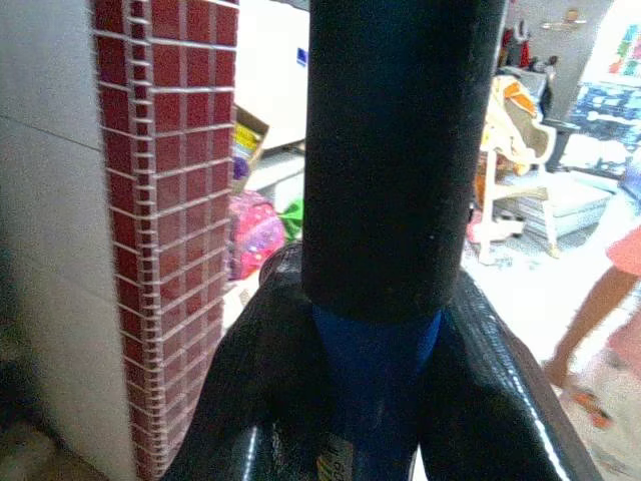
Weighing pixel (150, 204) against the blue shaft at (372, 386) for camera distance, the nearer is the blue shaft at (372, 386).
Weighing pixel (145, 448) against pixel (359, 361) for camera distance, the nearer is pixel (359, 361).
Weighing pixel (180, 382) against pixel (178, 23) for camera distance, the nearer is pixel (178, 23).
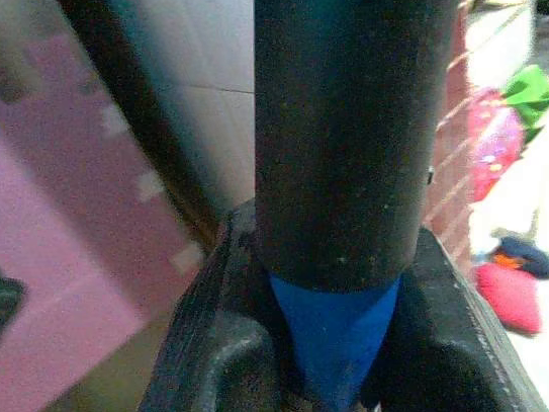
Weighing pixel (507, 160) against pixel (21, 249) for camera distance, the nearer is pixel (21, 249).
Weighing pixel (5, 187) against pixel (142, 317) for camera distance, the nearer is pixel (5, 187).
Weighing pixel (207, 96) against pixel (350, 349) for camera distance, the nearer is pixel (350, 349).
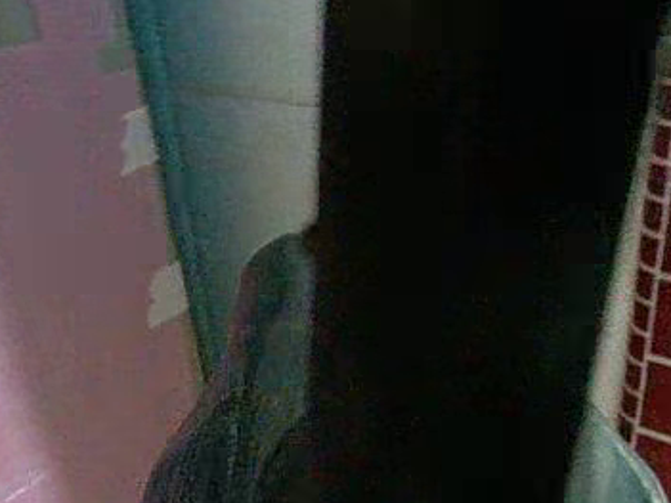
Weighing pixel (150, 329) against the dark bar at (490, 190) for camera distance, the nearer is the dark bar at (490, 190).
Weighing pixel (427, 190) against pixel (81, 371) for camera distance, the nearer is pixel (427, 190).
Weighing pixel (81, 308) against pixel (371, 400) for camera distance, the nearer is pixel (371, 400).
